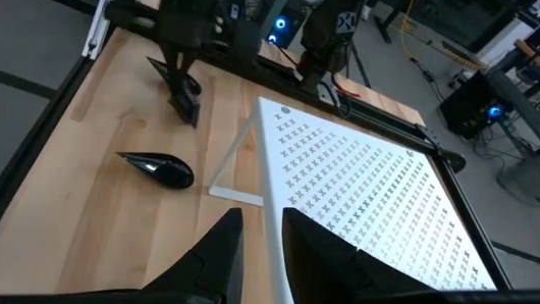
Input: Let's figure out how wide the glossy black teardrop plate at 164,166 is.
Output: 1.3 inches.
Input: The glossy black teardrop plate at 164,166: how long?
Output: 3.1 inches.
